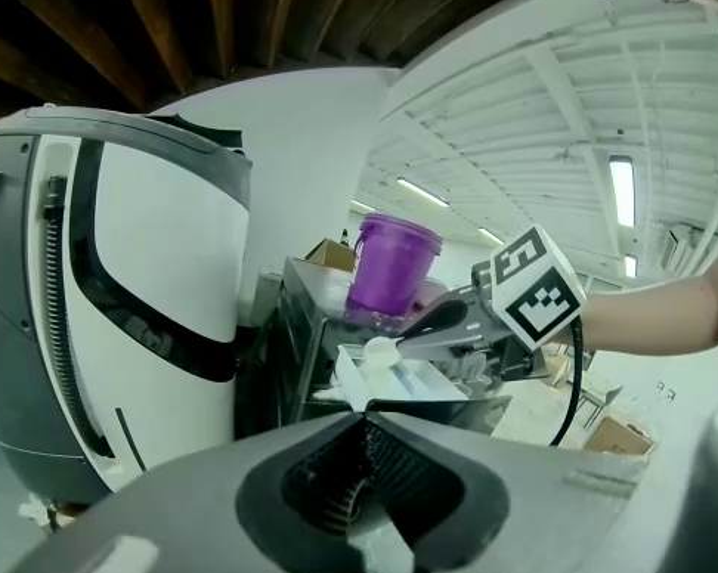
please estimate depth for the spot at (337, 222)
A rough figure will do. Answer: 180 centimeters.
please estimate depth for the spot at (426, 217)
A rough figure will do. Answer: 543 centimeters.
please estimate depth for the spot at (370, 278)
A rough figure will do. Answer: 40 centimeters.
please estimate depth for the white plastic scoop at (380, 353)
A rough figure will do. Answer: 27 centimeters.
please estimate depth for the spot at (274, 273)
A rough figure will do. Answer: 120 centimeters.
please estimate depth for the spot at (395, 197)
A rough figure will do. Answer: 490 centimeters.
